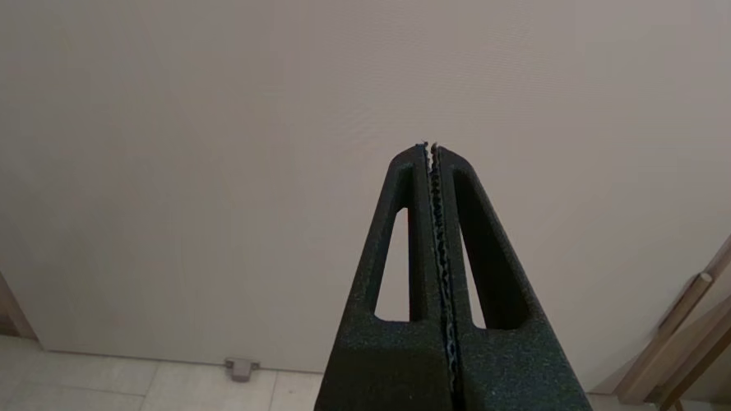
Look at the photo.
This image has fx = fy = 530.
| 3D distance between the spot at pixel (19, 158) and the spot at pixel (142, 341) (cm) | 37 |
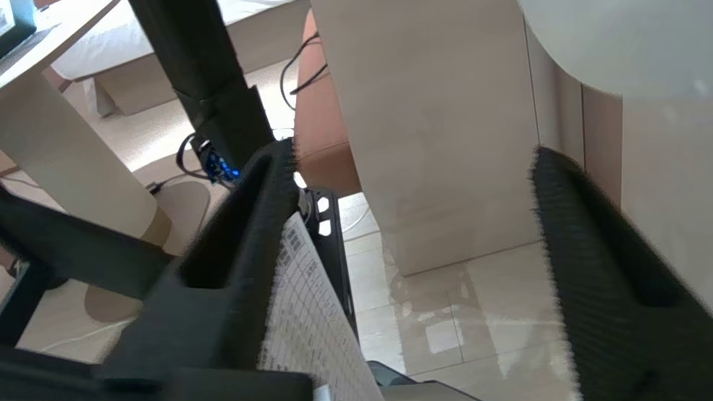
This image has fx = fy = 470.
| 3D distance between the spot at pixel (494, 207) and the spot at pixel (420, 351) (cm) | 38 |
